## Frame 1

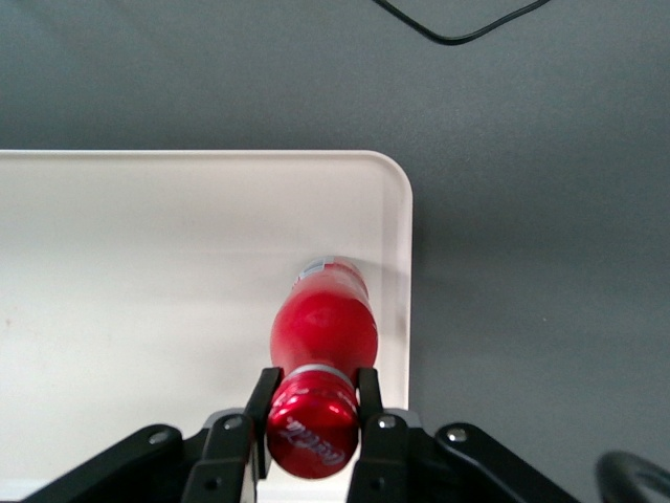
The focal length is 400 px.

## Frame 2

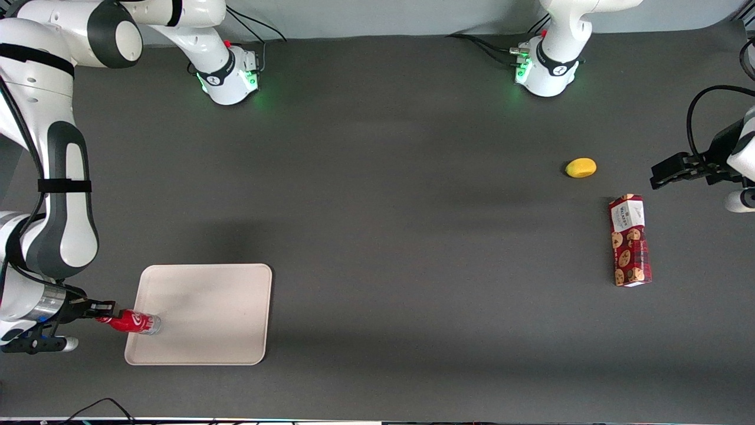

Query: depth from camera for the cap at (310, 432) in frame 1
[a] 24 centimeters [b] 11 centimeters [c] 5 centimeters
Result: b
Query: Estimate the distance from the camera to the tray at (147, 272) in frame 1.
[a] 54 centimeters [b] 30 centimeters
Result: b
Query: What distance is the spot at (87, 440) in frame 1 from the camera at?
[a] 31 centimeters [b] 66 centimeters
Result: a
